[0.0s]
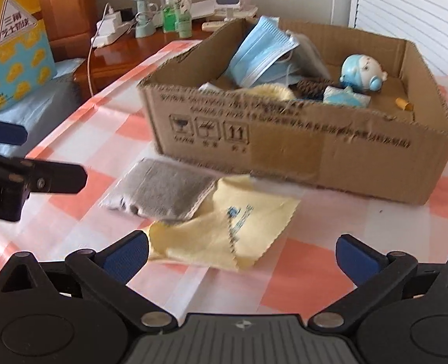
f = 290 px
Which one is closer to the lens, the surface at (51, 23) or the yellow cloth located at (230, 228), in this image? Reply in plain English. The yellow cloth located at (230, 228) is nearer the lens.
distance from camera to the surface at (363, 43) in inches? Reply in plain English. 13.3 in or so.
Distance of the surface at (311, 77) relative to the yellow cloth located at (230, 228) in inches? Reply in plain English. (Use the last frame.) Just about 8.7 in.
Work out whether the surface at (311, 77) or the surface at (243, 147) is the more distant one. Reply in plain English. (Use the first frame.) My answer is the surface at (311, 77).
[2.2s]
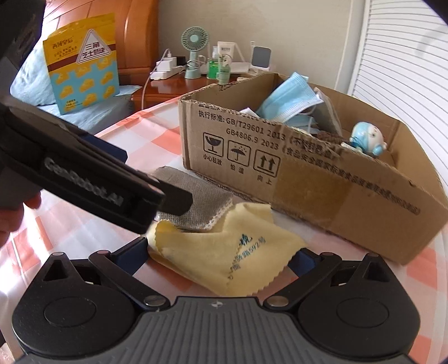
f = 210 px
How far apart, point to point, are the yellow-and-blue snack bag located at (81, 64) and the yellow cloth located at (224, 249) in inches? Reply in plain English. Straight line: 27.9 in.
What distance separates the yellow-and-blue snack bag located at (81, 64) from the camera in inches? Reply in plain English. I'd estimate 18.3 in.
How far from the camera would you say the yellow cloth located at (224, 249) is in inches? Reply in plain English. That's 5.0 in.
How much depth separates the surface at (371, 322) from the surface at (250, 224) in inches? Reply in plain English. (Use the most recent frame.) Estimated 3.9 in.
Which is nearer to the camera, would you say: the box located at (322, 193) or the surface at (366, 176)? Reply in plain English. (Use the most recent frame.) The closer one is the surface at (366, 176).
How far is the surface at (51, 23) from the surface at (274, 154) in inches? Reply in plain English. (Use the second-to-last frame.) Roughly 34.3 in.
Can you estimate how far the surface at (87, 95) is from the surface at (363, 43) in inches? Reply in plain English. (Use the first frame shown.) They're about 24.8 in apart.
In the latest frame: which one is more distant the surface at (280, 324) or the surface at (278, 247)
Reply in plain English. The surface at (278, 247).
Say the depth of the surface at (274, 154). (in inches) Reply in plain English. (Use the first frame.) Estimated at 8.8 in.
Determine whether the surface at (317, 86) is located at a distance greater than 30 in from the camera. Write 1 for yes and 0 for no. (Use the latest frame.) 0
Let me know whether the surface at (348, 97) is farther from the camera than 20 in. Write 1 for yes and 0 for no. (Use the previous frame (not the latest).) 0
